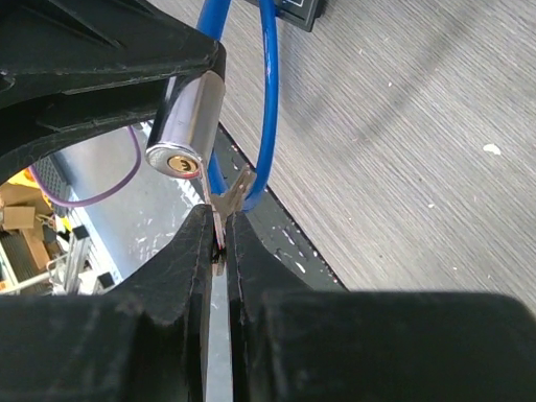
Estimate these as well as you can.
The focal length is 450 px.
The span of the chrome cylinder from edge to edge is 0.9 inches.
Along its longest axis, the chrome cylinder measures 1.6 inches.
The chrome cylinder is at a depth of 6.7 inches.
